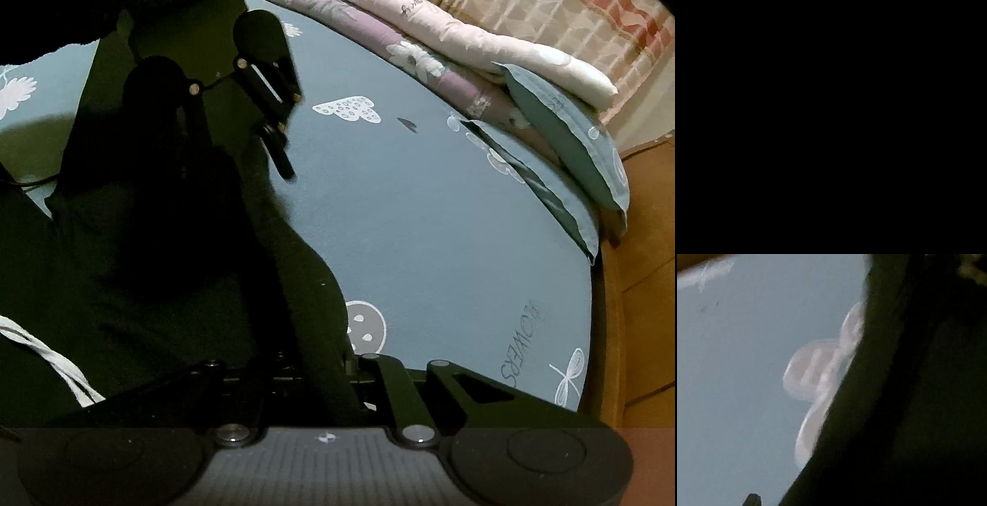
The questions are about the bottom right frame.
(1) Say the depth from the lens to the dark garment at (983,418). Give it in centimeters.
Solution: Around 17.8cm.
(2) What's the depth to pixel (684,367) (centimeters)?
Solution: Its depth is about 30.0cm.
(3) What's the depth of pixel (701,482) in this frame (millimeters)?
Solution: I'd say 203mm.
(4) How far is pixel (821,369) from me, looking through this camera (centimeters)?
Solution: Close to 24.8cm.
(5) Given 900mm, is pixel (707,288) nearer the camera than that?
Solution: Yes
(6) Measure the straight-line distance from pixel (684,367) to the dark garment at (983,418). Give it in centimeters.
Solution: Looks like 28.0cm.
